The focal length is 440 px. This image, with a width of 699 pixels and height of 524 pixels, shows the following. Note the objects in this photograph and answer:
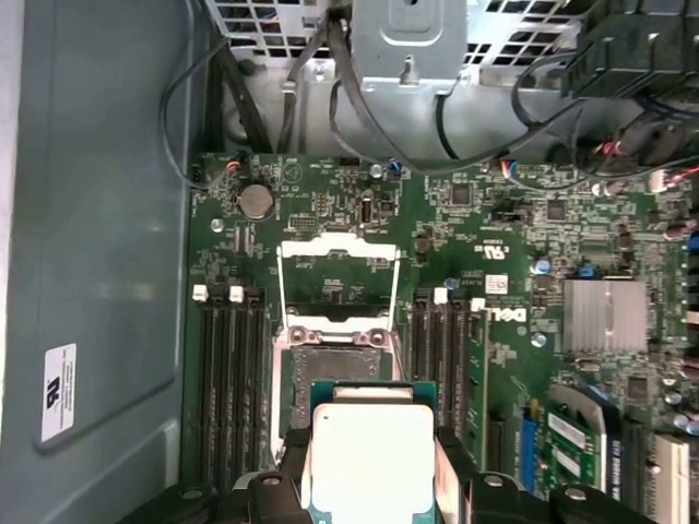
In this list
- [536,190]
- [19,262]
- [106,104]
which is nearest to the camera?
[19,262]

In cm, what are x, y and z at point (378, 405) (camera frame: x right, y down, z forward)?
(1.0, 4.7, 14.6)

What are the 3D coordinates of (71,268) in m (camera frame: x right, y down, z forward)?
(-0.098, 0.001, 0.152)

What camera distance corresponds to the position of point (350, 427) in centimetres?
14.7

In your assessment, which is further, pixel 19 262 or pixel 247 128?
pixel 247 128

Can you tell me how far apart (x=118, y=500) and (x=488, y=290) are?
219 mm

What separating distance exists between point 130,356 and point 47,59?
0.404 ft

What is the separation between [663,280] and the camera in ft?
0.86

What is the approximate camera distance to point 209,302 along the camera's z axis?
0.25 metres

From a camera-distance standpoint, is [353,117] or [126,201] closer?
[126,201]

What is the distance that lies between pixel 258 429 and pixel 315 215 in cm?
13.1

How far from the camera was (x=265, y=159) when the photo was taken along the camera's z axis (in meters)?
0.26

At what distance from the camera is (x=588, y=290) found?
0.25 meters

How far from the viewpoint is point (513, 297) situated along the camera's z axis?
0.26 metres

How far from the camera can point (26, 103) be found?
128 millimetres

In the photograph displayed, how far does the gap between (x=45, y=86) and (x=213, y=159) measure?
125 mm

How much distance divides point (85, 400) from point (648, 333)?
298 mm

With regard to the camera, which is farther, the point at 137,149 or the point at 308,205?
the point at 308,205

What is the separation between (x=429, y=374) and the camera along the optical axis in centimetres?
25.4

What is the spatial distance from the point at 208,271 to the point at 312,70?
14.2 centimetres

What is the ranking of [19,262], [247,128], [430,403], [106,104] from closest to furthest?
[19,262]
[430,403]
[106,104]
[247,128]

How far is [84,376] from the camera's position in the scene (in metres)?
0.16

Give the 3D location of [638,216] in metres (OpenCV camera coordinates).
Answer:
(0.178, -0.030, 0.262)
